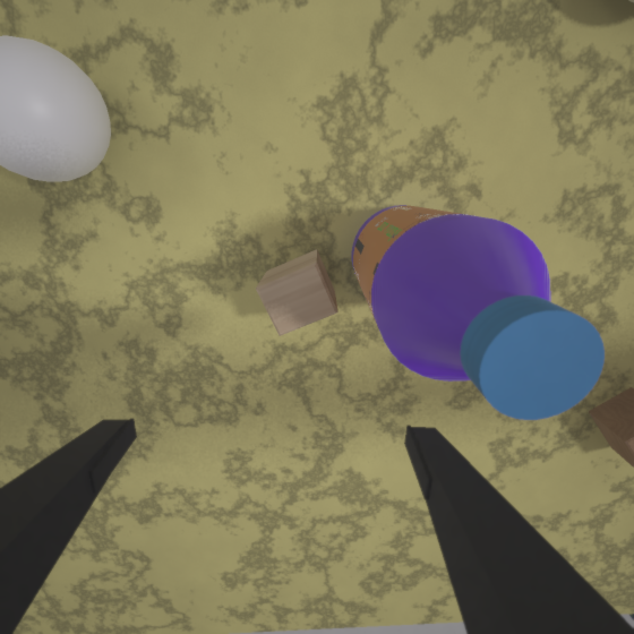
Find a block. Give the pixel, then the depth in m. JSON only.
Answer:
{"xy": [298, 293], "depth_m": 0.206}

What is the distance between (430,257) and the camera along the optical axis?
121 mm

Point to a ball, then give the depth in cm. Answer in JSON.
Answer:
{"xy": [49, 113], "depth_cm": 17.0}

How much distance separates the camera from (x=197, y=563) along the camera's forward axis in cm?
34.8

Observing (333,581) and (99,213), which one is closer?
(99,213)

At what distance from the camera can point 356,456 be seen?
30.5 cm

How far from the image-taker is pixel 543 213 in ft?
0.785

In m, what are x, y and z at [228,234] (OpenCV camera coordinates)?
(-0.060, -0.056, 0.245)

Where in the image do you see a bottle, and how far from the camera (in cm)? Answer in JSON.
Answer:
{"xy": [452, 288], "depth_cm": 11.1}

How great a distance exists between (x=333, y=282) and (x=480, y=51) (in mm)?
161

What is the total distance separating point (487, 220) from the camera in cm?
12.6

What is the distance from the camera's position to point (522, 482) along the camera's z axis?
0.313 metres

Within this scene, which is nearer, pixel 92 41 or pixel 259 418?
pixel 92 41

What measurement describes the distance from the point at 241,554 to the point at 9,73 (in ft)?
1.269

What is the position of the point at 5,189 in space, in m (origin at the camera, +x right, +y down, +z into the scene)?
(-0.205, -0.084, 0.237)

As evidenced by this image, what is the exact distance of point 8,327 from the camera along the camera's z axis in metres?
0.269

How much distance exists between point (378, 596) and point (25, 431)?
36.0 cm

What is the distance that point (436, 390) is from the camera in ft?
0.931

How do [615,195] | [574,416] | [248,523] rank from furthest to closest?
[248,523], [574,416], [615,195]

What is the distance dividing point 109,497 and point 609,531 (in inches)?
17.91
